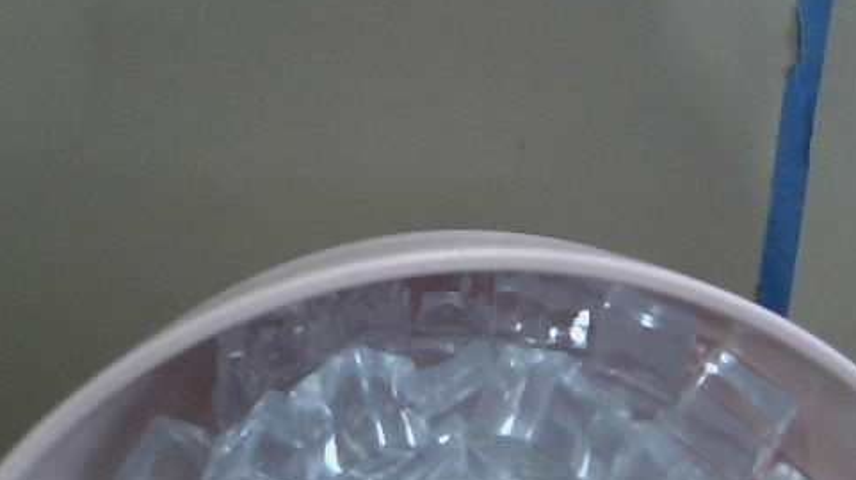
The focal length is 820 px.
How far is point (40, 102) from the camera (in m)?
0.217
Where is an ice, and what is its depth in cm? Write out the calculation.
Position in the image: (732, 415)
Edges: (699, 460), (761, 377)
Apparent size = √((761 − 699)² + (460 − 377)²) = 104 px
Actual size ≈ 2.3 cm
Distance = focal length × actual size / apparent size = 820 × 2.3 / 104 = 18.1 cm
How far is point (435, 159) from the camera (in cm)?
22.4
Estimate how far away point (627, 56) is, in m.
0.222
